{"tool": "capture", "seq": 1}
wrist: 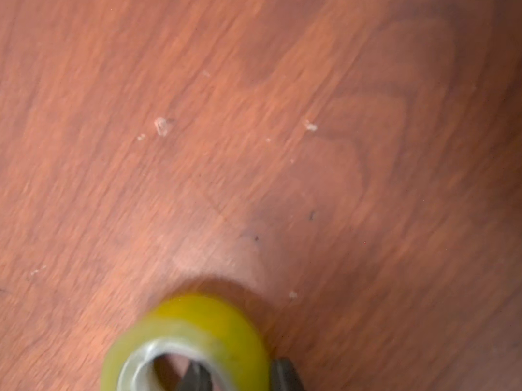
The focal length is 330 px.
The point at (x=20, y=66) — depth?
108 mm
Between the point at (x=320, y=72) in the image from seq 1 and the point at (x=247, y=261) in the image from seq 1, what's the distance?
55 mm
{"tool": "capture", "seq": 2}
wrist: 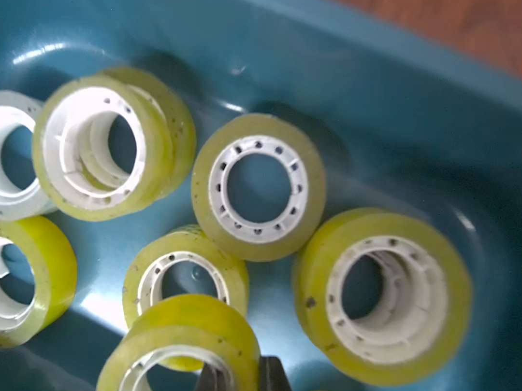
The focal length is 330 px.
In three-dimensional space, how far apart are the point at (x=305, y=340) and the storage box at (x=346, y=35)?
111 mm
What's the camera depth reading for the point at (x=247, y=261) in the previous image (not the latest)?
99 mm
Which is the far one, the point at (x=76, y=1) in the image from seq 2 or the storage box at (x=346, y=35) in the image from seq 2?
the point at (x=76, y=1) in the image from seq 2
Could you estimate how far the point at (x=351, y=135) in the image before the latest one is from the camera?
92 mm
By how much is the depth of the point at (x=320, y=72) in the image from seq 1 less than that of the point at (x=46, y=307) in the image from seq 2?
34 mm
